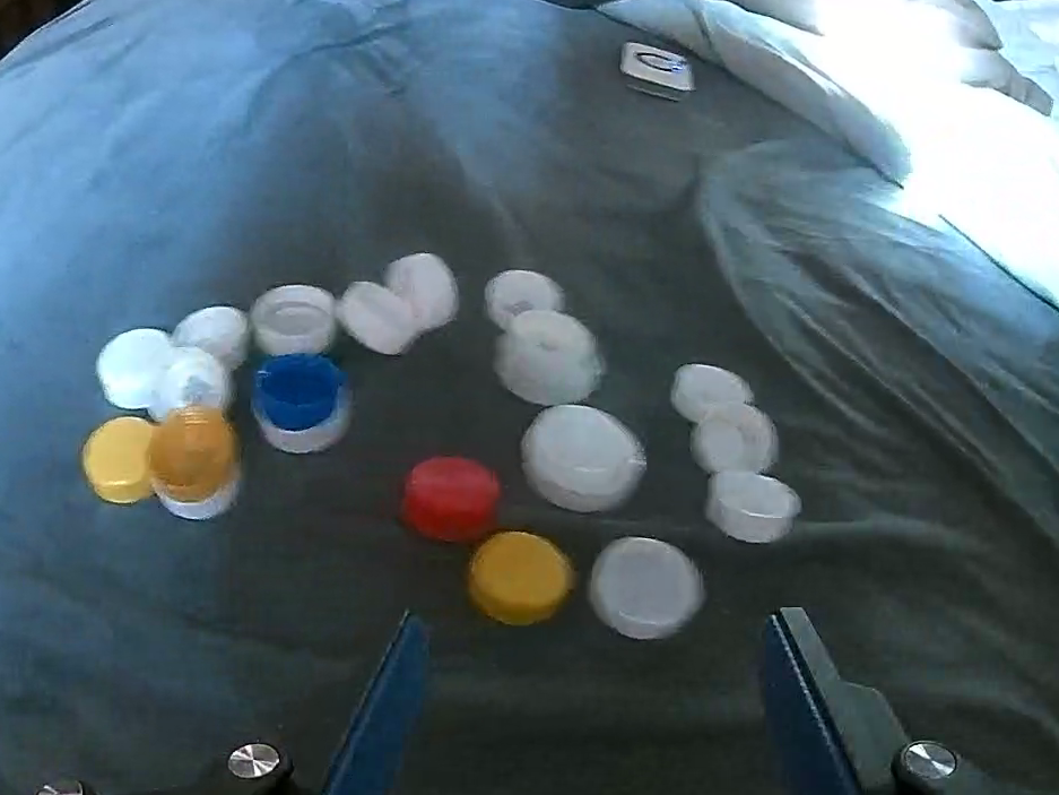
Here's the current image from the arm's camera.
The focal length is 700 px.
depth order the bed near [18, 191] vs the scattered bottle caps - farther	The bed.
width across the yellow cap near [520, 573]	3.1 cm.
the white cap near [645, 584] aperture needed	3.5 cm.
